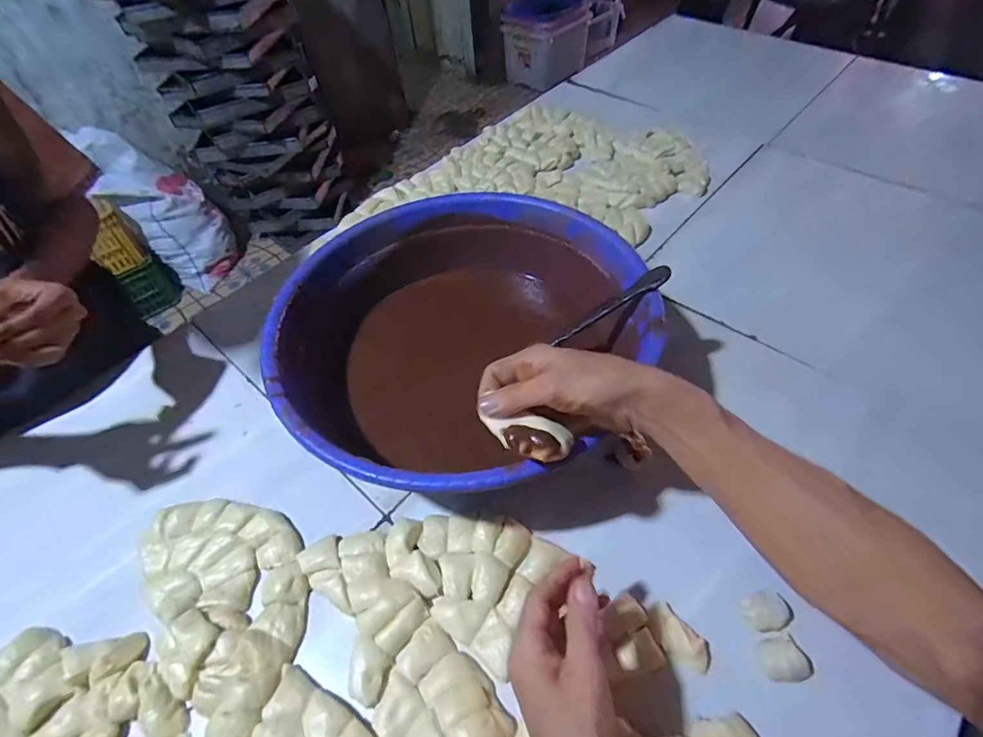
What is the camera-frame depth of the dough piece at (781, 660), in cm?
40.0
